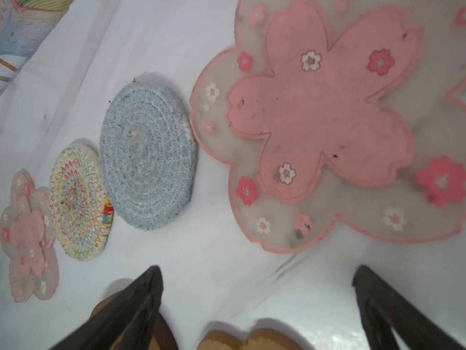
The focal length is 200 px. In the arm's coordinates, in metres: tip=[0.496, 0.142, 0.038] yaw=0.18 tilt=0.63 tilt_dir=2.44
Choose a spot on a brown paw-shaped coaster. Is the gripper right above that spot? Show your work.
Brown paw-shaped coaster: at (264, 339)
Where the gripper would land: (270, 258)
Offset right in the image ≈ -0.001 m
Offset up in the image ≈ -0.041 m
Image right, in the arm's axes = (cos(yaw), sin(yaw)) = (cos(0.18), sin(0.18)) = (0.984, 0.179)
Image up, in the arm's axes = (-sin(yaw), cos(yaw)) = (-0.179, 0.984)
Move = offset right × image right + offset up × image up = -0.001 × (0.984, 0.179) + (-0.041) × (-0.179, 0.984) = (0.006, -0.041) m
Target = tip + move = (0.496, 0.142) + (0.006, -0.041) = (0.502, 0.101) m
Distance to move = √(0.006² + (-0.041)²) = 0.041 m
Lined up (within 0.02 m)? 0.041 ≥ 0.02, so no
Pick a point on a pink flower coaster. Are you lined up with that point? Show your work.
Pink flower coaster: at (328, 110)
Where the gripper would land: (270, 258)
Offset right in the image ≈ 0.033 m
Offset up in the image ≈ 0.076 m
Image right, in the arm's axes = (cos(yaw), sin(yaw)) = (cos(0.18), sin(0.18)) = (0.984, 0.179)
Image up, in the arm's axes = (-sin(yaw), cos(yaw)) = (-0.179, 0.984)
Move = offset right × image right + offset up × image up = 0.033 × (0.984, 0.179) + 0.076 × (-0.179, 0.984) = (0.019, 0.081) m
Target = tip + move = (0.496, 0.142) + (0.019, 0.081) = (0.515, 0.223) m
Distance to move = √(0.019² + 0.081²) = 0.083 m
Lined up (within 0.02 m)? 0.083 ≥ 0.02, so no
